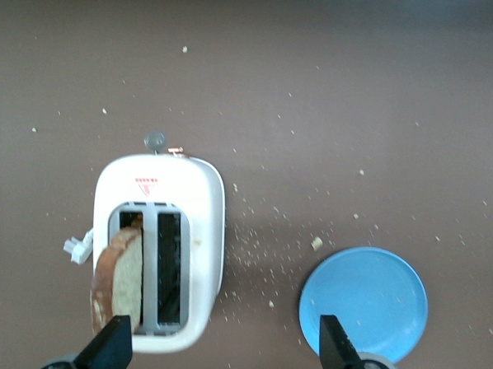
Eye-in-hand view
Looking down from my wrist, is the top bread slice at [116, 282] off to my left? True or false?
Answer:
true
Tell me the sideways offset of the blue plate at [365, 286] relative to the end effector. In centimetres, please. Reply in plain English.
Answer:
For the blue plate at [365, 286]: 19.8 centimetres right.
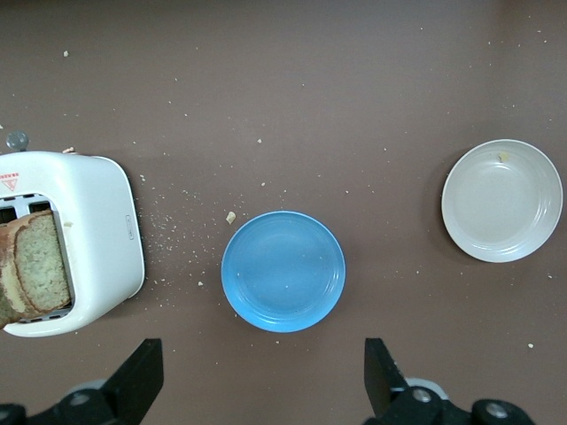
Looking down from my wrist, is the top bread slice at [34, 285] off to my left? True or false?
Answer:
true
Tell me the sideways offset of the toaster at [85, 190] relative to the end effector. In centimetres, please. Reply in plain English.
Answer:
For the toaster at [85, 190]: 23.5 centimetres left.
